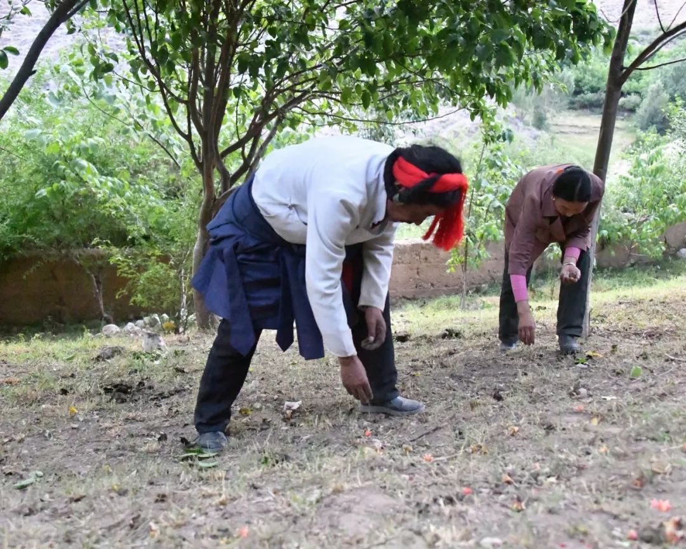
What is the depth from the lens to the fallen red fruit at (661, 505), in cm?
189.4
